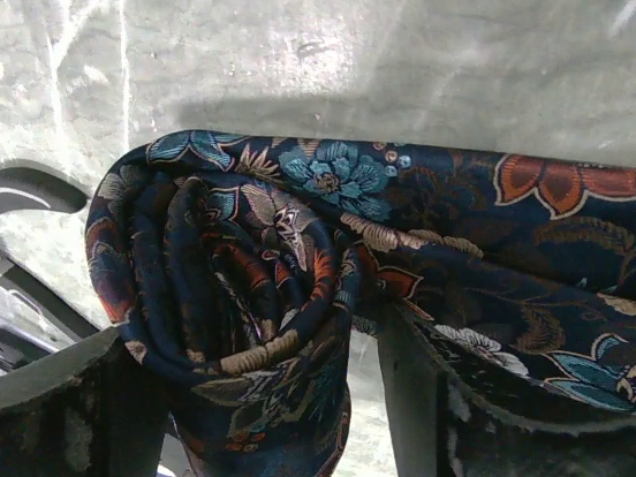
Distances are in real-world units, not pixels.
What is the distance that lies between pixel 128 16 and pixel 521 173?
10.6 centimetres

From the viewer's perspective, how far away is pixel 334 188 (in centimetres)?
12.8

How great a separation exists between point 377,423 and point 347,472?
0.061 m

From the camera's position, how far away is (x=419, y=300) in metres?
0.128

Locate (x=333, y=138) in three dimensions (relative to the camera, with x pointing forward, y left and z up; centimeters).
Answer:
(12.5, -0.4, 2.5)

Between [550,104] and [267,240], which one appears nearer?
[550,104]

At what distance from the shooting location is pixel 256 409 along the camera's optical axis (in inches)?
4.12

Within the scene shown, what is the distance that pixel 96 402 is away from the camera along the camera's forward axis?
0.091 m

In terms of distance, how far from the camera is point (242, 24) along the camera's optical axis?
117 mm

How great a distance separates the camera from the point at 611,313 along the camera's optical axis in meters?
0.105

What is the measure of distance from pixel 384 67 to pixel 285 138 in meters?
0.033

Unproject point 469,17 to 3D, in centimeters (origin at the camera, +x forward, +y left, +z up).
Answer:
(9.5, -2.8, 4.1)

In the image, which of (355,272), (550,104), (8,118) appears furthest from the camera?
(8,118)

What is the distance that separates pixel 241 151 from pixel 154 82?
34mm

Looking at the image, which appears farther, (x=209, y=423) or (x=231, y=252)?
(x=231, y=252)

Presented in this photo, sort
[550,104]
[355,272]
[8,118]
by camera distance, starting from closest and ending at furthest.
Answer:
1. [550,104]
2. [355,272]
3. [8,118]

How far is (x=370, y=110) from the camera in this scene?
116 millimetres

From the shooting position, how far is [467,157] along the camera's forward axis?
0.358 ft

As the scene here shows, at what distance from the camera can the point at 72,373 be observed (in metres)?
0.084

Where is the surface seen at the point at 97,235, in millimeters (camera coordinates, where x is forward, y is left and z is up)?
(123, 56, 1)

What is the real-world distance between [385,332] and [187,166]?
0.242ft

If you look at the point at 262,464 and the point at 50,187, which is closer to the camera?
the point at 262,464
